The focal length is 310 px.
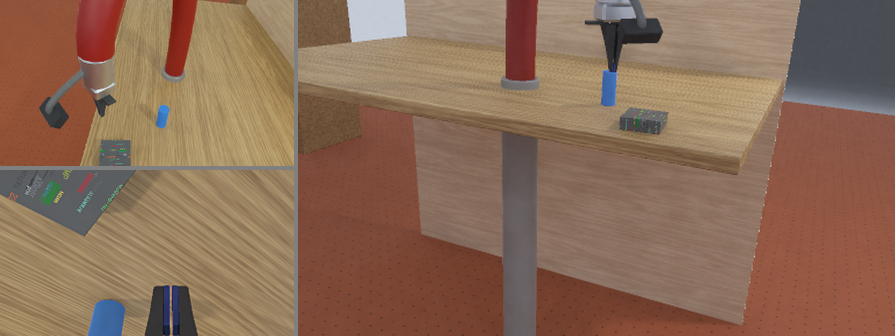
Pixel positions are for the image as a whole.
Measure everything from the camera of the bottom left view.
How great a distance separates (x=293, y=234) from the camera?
22.1cm

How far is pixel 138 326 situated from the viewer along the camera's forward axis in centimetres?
32.8

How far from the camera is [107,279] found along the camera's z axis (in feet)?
0.907

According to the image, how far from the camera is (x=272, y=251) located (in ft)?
0.774

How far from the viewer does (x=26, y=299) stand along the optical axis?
308 millimetres

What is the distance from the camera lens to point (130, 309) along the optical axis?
307mm

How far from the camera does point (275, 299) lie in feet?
0.914

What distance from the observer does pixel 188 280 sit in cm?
26.9
